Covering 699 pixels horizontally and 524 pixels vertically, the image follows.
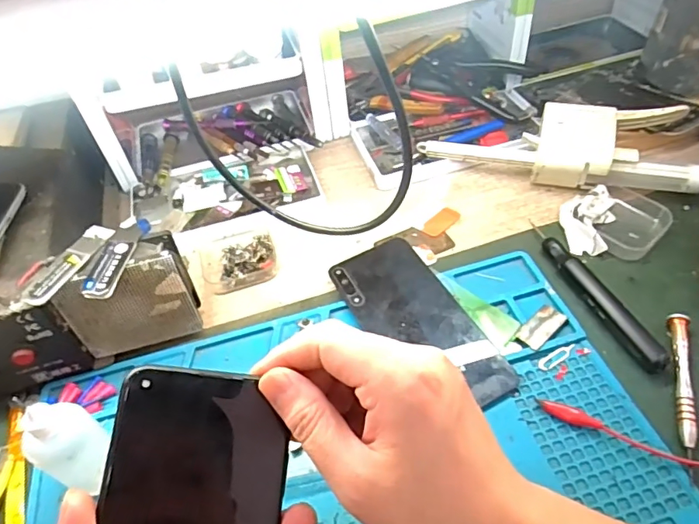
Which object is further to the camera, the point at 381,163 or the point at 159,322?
the point at 381,163

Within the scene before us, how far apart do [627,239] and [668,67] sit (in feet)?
0.71

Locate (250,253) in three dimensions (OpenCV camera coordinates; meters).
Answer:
(-0.083, -0.007, 0.425)

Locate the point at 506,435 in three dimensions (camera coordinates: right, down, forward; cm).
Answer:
(9.9, 10.9, 31.7)

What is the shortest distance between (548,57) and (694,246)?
1.003 ft

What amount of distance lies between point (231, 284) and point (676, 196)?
1.280 ft

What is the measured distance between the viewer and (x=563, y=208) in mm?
435

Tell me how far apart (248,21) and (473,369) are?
0.36m

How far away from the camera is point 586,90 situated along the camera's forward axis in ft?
1.79

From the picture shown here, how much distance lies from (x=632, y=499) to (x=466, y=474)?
153 mm

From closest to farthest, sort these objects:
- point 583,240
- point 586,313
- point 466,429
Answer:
point 466,429 → point 586,313 → point 583,240

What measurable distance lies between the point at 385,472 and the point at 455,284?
0.22 m

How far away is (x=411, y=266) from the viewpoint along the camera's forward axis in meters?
0.41

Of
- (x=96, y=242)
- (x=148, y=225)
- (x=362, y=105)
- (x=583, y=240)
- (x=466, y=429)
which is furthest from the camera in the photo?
(x=362, y=105)

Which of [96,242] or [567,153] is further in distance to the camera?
[567,153]

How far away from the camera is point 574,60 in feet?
1.96

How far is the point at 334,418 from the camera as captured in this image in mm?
217

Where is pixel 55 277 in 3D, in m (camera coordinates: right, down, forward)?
(-0.183, 0.009, 0.315)

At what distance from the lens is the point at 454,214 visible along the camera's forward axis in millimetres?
458

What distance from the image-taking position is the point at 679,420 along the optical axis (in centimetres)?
31.4

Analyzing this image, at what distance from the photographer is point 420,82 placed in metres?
0.54

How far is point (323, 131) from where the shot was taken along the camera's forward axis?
52.8 centimetres

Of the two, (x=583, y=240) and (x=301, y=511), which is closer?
(x=301, y=511)
